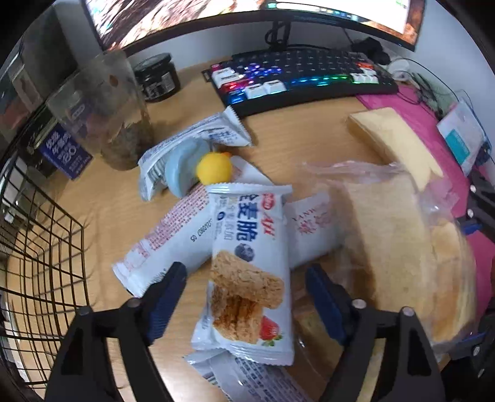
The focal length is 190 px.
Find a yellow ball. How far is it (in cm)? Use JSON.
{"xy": [213, 168], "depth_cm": 13.3}
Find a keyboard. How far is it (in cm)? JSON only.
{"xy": [255, 83], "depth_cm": 18.8}
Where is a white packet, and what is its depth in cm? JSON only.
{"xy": [246, 318], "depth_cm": 8.5}
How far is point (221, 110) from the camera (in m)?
0.204
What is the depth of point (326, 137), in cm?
17.5
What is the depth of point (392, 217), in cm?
9.3
